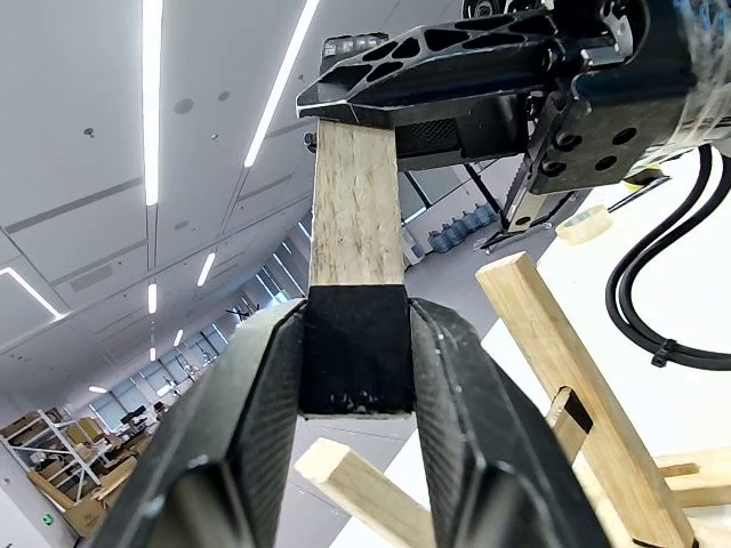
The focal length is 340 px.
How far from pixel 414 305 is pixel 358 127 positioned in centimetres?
7.1

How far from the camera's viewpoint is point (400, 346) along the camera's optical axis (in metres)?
0.09

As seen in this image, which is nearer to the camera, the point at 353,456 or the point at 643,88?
the point at 643,88

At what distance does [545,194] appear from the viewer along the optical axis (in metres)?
0.13

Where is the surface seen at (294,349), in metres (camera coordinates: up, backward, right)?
(-0.014, -0.084, -0.017)

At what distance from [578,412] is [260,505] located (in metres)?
0.19

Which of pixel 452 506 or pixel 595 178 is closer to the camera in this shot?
pixel 452 506

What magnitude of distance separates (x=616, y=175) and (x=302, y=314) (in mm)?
123

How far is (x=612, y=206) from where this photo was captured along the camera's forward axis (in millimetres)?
897

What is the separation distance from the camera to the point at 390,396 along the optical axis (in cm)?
8.8

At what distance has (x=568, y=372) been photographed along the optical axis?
19.4 cm

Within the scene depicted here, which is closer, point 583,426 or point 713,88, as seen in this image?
point 713,88

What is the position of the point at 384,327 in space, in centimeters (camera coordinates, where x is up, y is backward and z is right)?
(-1.0, -9.6, 0.5)

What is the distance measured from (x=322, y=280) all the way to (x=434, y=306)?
35mm

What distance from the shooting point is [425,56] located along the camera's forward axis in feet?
0.37

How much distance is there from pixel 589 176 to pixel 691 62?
0.134 feet

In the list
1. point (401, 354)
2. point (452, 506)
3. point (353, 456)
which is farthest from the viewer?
point (353, 456)

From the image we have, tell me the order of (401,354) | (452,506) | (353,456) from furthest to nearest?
(353,456) > (401,354) > (452,506)

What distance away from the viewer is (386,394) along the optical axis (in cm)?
8.9

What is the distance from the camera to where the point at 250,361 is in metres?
0.07

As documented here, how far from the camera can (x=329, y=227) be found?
11.3 centimetres

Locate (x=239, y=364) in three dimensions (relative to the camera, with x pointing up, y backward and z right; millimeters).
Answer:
(-14, -65, -24)
